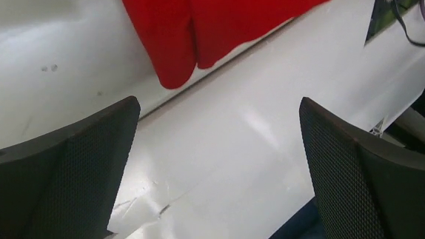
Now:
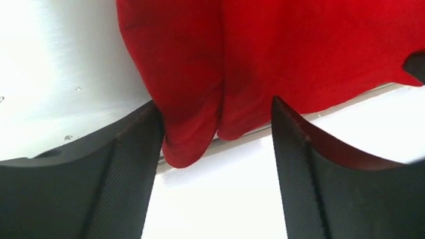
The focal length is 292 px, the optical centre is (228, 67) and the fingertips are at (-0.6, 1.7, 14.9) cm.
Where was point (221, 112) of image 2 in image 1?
[195, 48]
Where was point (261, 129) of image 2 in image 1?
[230, 60]
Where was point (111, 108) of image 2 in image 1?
[125, 63]
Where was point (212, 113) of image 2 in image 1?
[189, 47]
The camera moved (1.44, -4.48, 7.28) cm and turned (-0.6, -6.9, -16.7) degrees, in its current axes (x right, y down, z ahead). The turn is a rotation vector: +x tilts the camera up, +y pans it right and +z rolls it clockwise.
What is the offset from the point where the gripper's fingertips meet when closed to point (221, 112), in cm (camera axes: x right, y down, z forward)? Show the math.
In image 1: (195, 48)
Lens distortion: small
Corrected for the turn = (195, 48) rotated by (0.6, 6.9, 16.7) degrees = (237, 42)
Shift in y = 42 - 112 = -70 px
Pixels from centre = 42 - 67 = -25 px
Depth = (focal length * move down - pixels from centre * move ahead) / shift = (292 * (-4.48) - (-25) * 7.28) / (-70) = (-1308.16 - (-182)) / (-70) = -1126.16 / (-70) = 16.1 cm
Right of the camera = (x - centre x) * depth / focal length = (221 - 228) * 16.1 / 292 = -0.4 cm
Down from the camera = (y - centre y) * depth / focal length = (112 - 67) * 16.1 / 292 = 2.5 cm
From the fingertips = (right, down, depth) - fingertips = (-0.4, 2.5, 16.1) - (-0.6, 1.7, 14.9) = (0.2, 0.8, 1.2) cm
Between the fingers? maybe
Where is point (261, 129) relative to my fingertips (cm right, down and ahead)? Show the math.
In image 1: (230, 60)
Lens distortion: small
Corrected for the turn = (230, 60) rotated by (0.6, 6.9, 16.7) degrees = (267, 63)
Shift in y = 63 - 129 = -66 px
Pixels from centre = 63 - 67 = -4 px
Depth = (focal length * move down - pixels from centre * move ahead) / shift = (292 * (-4.48) - (-4) * 7.28) / (-66) = (-1308.16 - (-29.12)) / (-66) = -1279.04 / (-66) = 19.4 cm
Right of the camera = (x - centre x) * depth / focal length = (261 - 228) * 19.4 / 292 = 2.2 cm
Down from the camera = (y - centre y) * depth / focal length = (129 - 67) * 19.4 / 292 = 4.1 cm
From the fingertips = (right, down, depth) - fingertips = (2.2, 4.1, 19.4) - (-0.6, 1.7, 14.9) = (2.8, 2.4, 4.5) cm
Between the fingers? no
